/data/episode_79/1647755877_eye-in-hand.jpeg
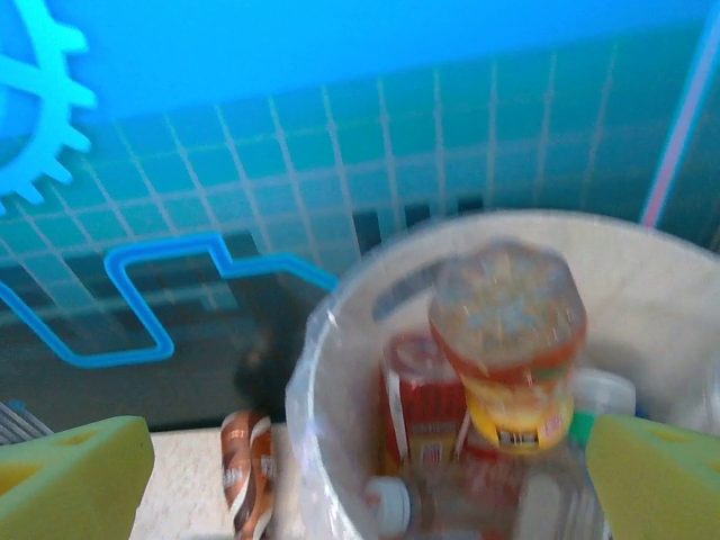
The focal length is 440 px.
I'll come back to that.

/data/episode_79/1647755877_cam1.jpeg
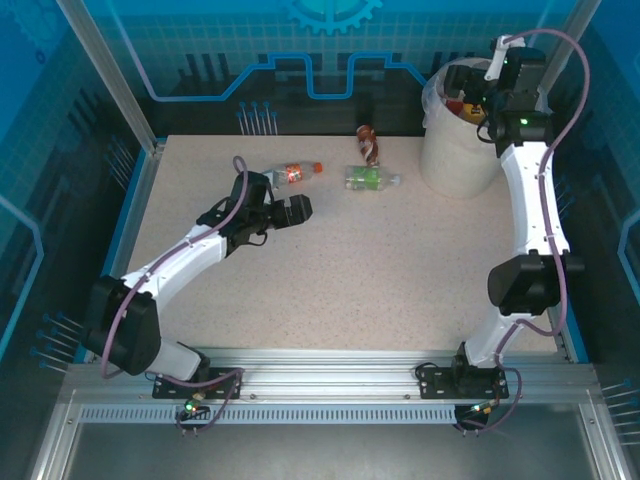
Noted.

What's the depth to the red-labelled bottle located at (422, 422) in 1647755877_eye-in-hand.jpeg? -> 30.7 centimeters
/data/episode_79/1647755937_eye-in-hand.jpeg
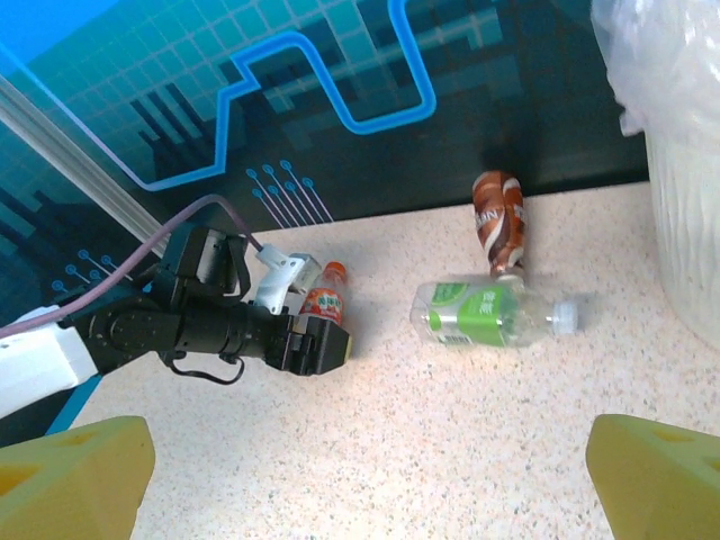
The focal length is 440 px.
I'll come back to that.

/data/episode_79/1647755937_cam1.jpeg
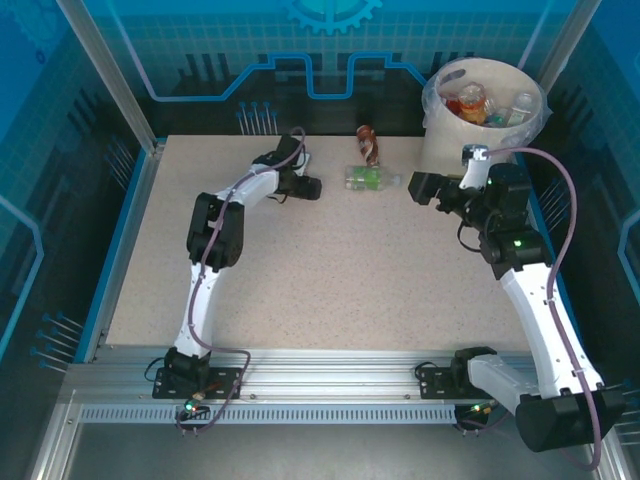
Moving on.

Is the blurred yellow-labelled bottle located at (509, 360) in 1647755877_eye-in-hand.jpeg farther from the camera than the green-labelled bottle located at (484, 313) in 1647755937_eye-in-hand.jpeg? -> nope
